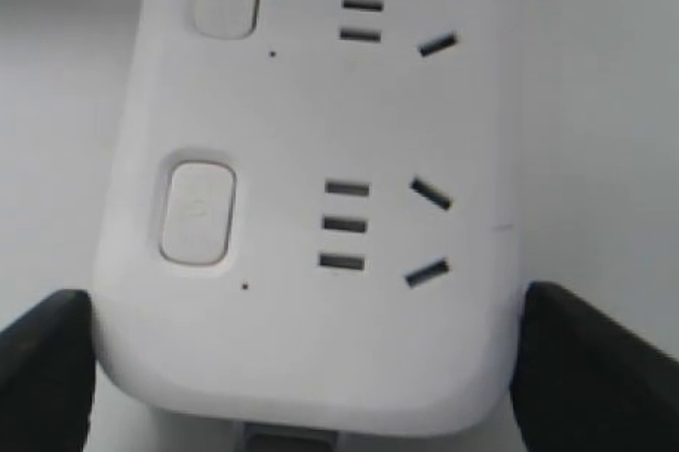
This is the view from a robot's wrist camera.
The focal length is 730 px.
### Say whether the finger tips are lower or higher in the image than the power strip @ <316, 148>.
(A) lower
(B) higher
A

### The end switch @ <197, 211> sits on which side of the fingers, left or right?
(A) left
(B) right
A

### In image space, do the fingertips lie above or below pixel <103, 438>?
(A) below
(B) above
B

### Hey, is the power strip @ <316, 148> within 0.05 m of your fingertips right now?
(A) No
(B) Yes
B

